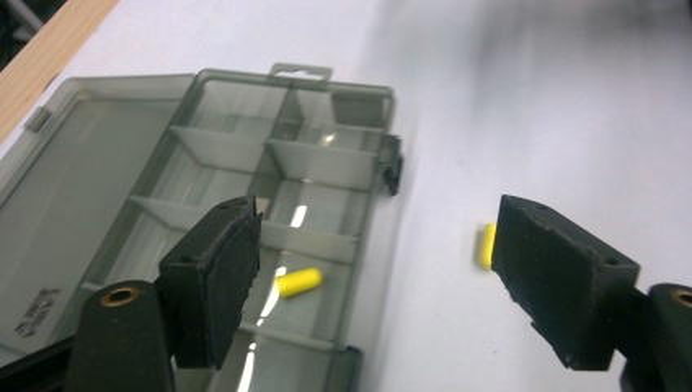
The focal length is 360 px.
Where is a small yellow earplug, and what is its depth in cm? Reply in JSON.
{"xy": [296, 281], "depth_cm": 19.3}
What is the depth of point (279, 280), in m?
0.192
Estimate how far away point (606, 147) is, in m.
0.229
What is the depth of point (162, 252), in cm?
21.7
